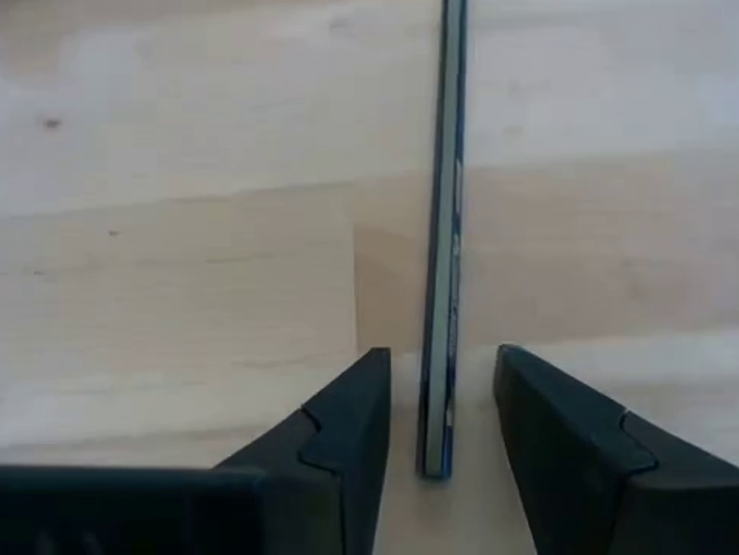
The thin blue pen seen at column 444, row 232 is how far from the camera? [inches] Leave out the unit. 4.7
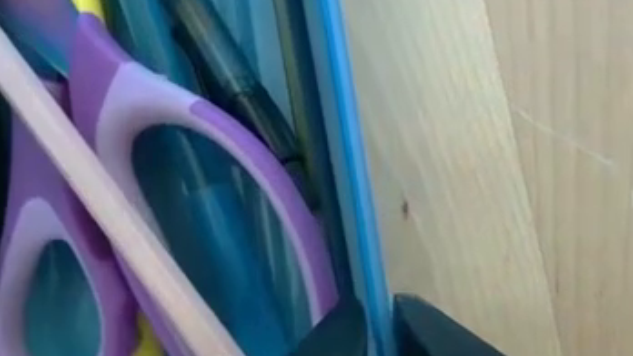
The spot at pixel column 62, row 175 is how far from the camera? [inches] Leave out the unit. 4.3
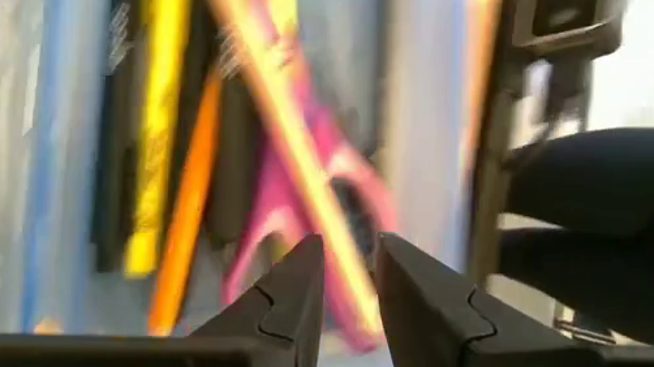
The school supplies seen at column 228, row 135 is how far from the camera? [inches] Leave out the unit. 5.3
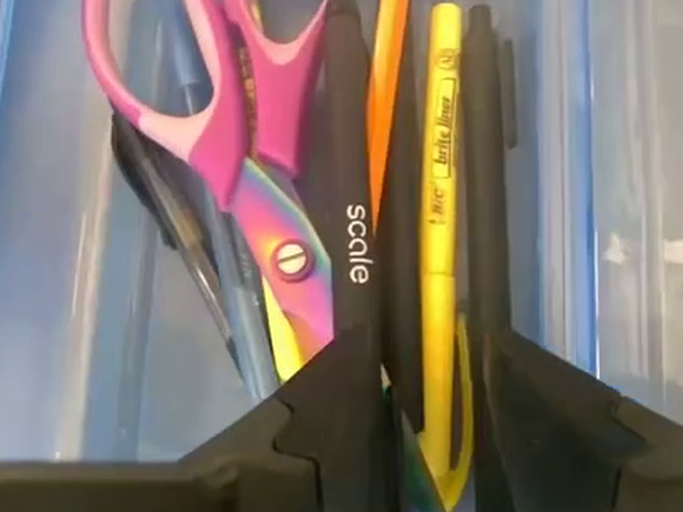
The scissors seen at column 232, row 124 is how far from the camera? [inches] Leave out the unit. 5.4
